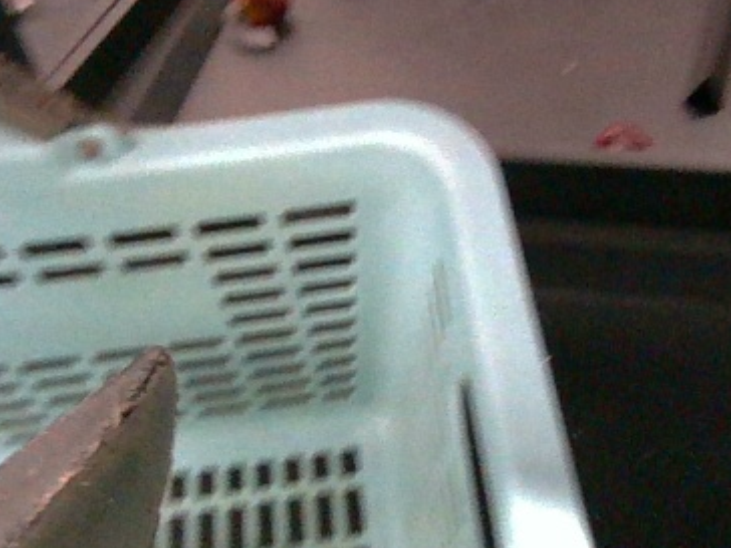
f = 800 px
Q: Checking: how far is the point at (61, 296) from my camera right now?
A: About 31.3 cm
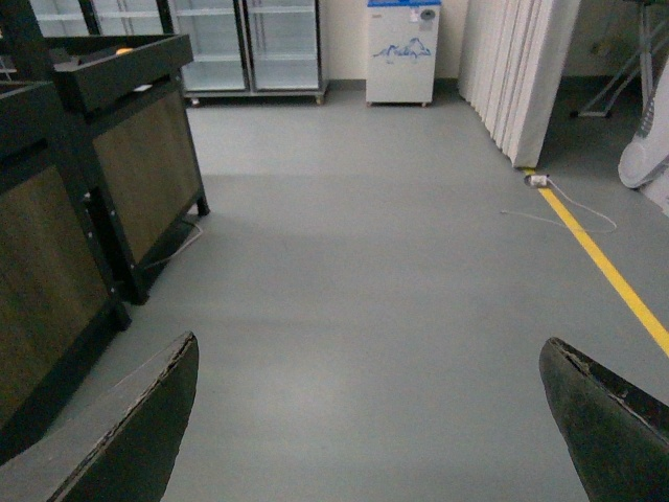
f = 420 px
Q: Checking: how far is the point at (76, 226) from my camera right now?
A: About 107.5 cm
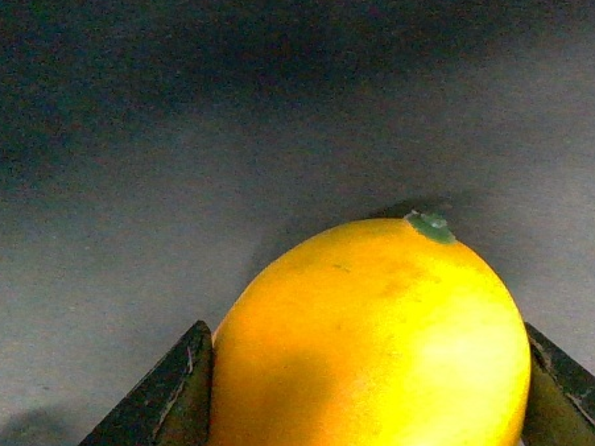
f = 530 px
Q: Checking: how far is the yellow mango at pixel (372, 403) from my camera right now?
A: About 7.9 cm
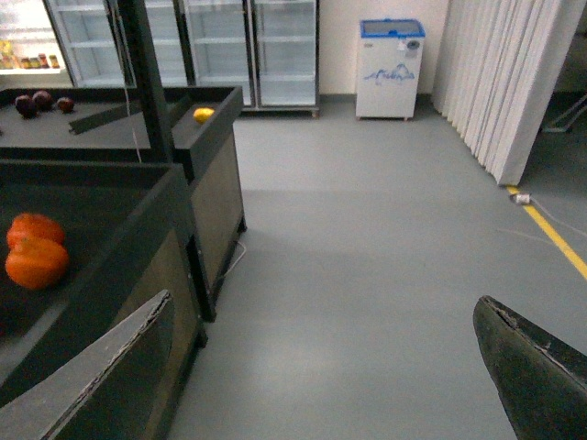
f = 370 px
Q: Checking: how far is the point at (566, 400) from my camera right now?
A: About 7.0 cm
